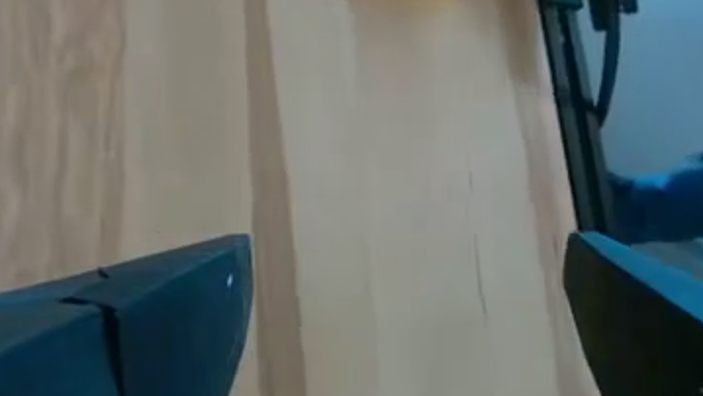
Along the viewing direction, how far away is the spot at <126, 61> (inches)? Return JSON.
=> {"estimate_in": 8.9}
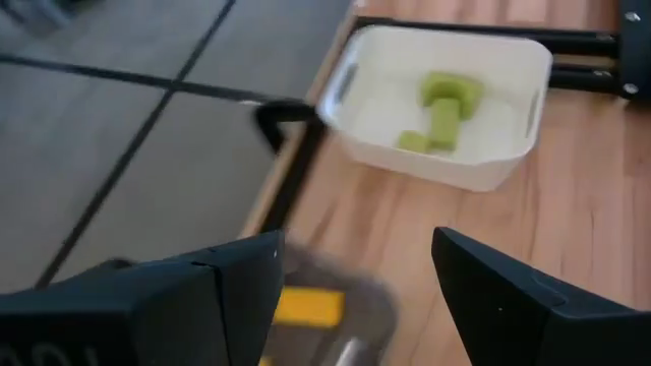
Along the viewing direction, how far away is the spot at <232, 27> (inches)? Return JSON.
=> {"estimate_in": 79.7}
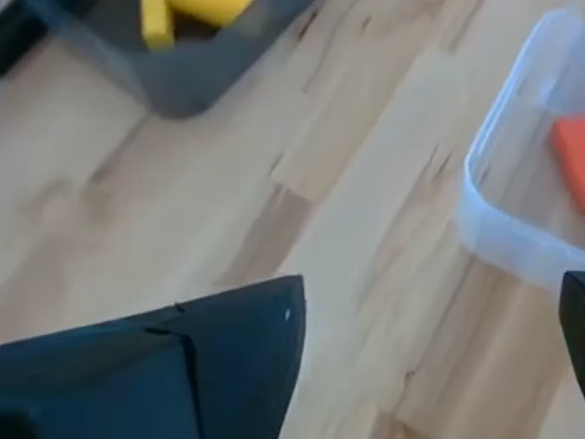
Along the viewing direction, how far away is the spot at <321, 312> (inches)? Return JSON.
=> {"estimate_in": 12.6}
